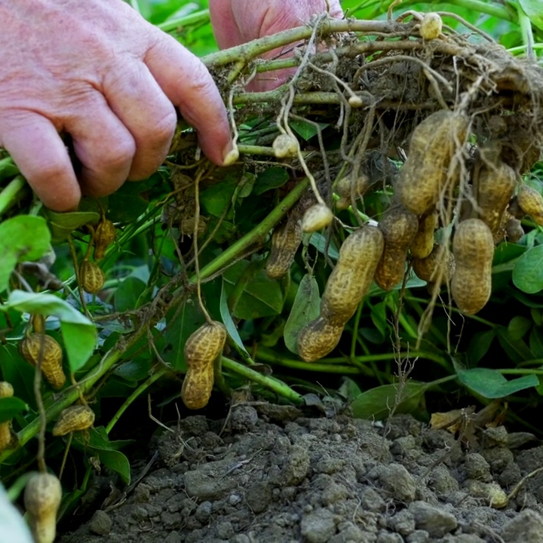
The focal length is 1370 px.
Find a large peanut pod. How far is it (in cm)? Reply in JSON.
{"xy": [430, 160], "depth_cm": 49.5}
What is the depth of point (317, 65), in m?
0.551
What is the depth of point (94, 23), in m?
0.514
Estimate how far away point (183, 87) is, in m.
0.521
